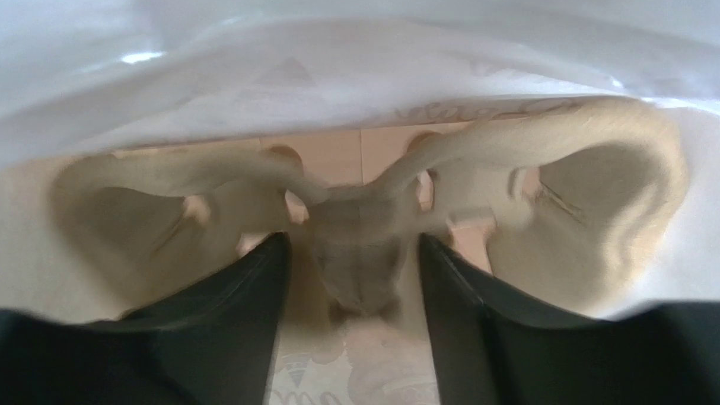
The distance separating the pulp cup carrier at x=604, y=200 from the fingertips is 9.2 centimetres.
